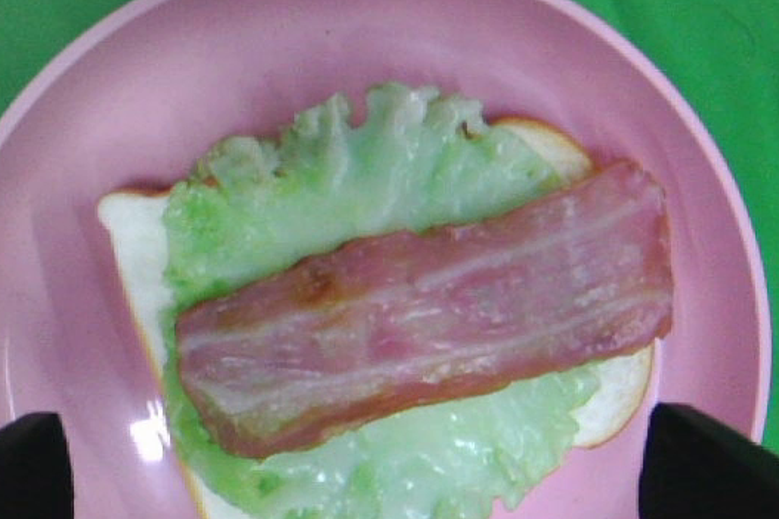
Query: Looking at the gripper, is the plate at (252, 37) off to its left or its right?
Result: left
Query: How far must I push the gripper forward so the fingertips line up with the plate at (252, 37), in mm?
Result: 92
